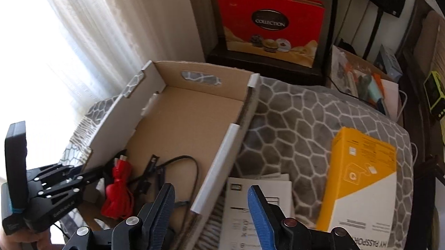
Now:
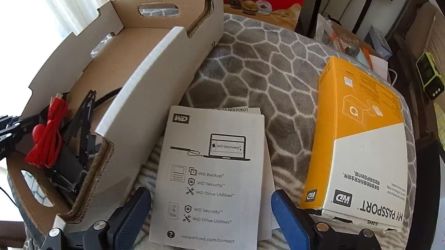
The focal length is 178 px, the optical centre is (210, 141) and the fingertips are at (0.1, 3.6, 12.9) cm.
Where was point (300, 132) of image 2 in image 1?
[315, 189]
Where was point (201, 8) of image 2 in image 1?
[243, 90]
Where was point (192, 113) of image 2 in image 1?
[243, 183]
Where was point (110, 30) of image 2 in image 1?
[155, 90]
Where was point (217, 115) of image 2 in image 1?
[260, 184]
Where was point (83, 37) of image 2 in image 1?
[133, 99]
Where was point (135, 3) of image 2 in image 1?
[178, 69]
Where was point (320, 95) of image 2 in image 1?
[332, 157]
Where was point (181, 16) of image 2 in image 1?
[222, 86]
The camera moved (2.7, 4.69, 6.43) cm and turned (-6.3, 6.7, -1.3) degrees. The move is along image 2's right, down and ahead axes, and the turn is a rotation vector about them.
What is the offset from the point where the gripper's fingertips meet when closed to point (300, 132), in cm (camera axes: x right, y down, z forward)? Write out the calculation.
Same point in image 1: (315, 189)
Lens distortion: too large to triangulate
Depth by eye ≈ 14.1 cm
Right of the camera ≈ 7.8 cm
Down from the camera ≈ -0.8 cm
From the fingertips = (right, down, depth) − fingertips = (7.8, -0.8, 14.1) − (0.1, 3.6, 12.9) = (7.7, -4.4, 1.2) cm
Between the fingers? no
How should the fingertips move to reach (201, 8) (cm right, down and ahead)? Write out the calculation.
Same point in image 1: (243, 90)
Lens distortion: too large to triangulate
Depth by eye ≈ 15.8 cm
Right of the camera ≈ -1.1 cm
Down from the camera ≈ -14.9 cm
From the fingertips = (right, down, depth) − fingertips = (-1.1, -14.9, 15.8) − (0.1, 3.6, 12.9) = (-1.2, -18.5, 2.9) cm
Between the fingers? no
